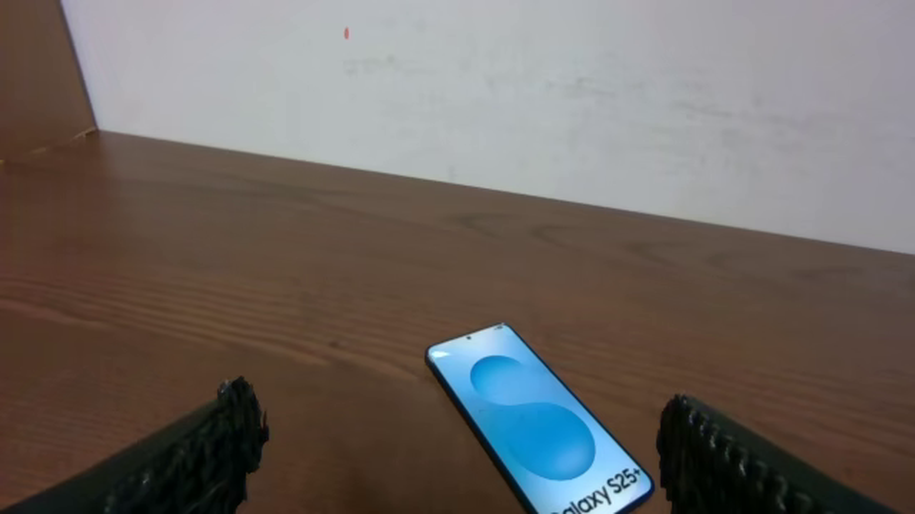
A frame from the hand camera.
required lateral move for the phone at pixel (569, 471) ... Right.
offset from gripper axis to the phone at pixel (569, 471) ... Right by 6.2 cm / down by 15.4 cm.
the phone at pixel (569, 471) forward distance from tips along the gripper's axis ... 11.3 cm.
